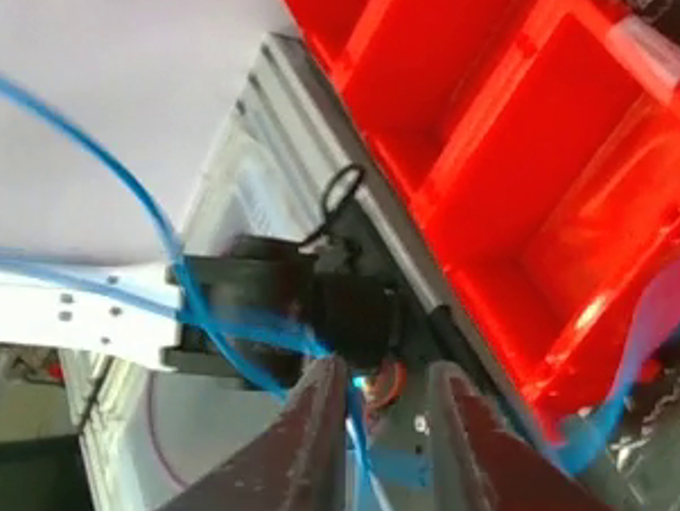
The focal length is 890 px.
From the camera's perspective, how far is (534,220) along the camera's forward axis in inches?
18.83

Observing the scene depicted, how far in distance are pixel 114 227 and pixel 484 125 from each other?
535mm

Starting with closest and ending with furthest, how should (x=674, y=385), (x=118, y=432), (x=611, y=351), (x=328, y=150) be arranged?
(x=611, y=351) < (x=674, y=385) < (x=328, y=150) < (x=118, y=432)

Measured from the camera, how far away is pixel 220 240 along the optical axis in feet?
2.70

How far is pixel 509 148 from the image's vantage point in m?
0.43

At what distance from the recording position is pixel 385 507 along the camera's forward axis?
1.903 feet

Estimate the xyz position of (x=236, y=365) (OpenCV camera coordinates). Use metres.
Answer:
(-0.057, 0.061, 0.496)

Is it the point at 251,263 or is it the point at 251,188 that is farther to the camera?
the point at 251,188

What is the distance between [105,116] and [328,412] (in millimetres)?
713

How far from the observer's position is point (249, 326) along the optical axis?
0.50 m

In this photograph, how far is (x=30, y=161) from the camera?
78.9cm

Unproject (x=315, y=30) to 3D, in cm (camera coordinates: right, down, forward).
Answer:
(-1.6, -15.5, 61.5)

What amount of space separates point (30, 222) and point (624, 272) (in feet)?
2.07

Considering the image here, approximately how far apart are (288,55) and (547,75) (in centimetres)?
39.1

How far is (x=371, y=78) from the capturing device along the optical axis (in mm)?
527

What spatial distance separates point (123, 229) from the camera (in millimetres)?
880

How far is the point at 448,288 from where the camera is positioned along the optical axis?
55.7 centimetres

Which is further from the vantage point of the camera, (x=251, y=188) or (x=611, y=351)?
(x=251, y=188)

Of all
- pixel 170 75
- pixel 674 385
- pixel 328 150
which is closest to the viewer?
pixel 674 385

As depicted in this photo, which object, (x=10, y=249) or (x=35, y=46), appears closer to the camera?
(x=35, y=46)

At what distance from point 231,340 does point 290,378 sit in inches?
1.60

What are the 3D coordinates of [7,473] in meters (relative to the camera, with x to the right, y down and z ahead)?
(-0.621, 0.409, 1.693)

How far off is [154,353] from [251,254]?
7.8 cm
